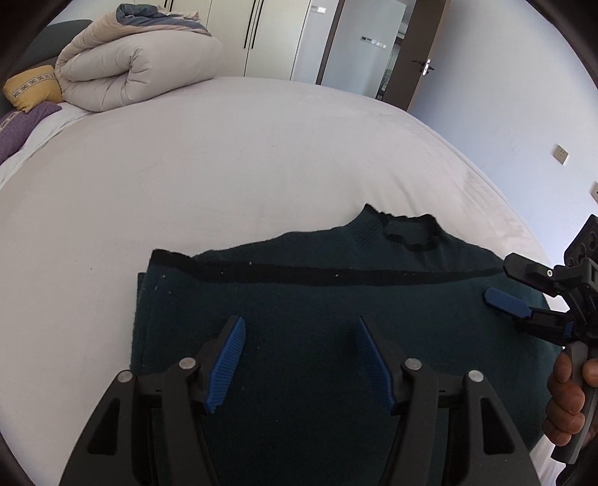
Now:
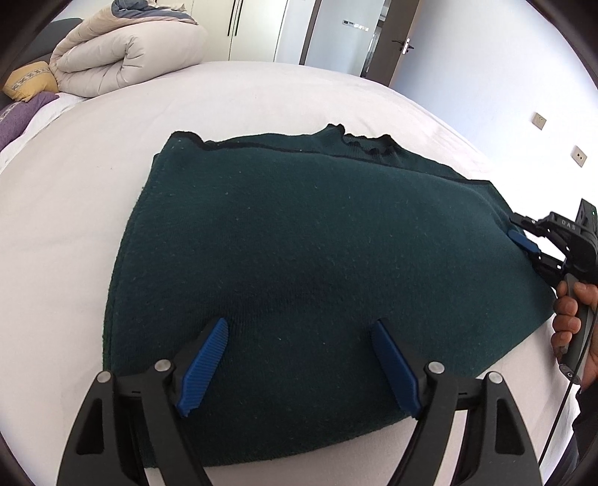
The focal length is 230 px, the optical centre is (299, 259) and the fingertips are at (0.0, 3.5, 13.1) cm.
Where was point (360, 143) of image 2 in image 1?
[403, 236]
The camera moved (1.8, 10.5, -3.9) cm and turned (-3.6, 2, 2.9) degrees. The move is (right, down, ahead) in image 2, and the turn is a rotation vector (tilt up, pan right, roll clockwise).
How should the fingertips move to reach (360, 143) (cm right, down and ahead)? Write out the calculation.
Match in image 1: (403, 236)
Lens distortion: too large to triangulate
Depth ≈ 26.7 cm
Right of the camera ≈ 8.0 cm
Down from the camera ≈ -15.2 cm
From the fingertips = (right, down, depth) - fingertips = (8.0, -15.2, 26.7) - (0.0, 3.5, 13.1) = (8.0, -18.7, 13.6) cm
Between the fingers? no
